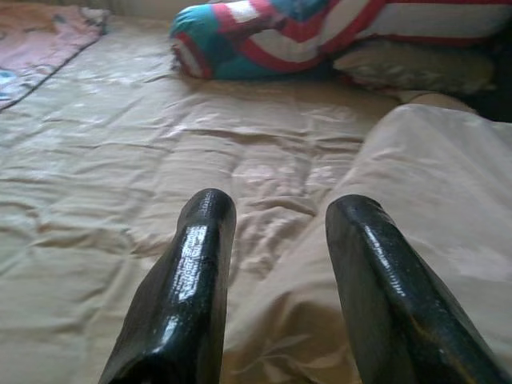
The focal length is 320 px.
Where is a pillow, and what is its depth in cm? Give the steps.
Pixel: (378, 64)
Edges: (335, 60), (492, 72)
Size in the image = √((492 - 335)² + (72 - 60)²) = 157 px
Physical size ≈ 41.1 cm
Distance from the camera = focal length · physical size / size in the image = 320 · 41.1 / 157 = 83.8 cm
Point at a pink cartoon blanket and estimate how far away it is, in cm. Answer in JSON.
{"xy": [42, 36], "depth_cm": 96.6}
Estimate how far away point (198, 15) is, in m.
0.803
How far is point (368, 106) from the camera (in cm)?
81.8
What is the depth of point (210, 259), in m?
0.065
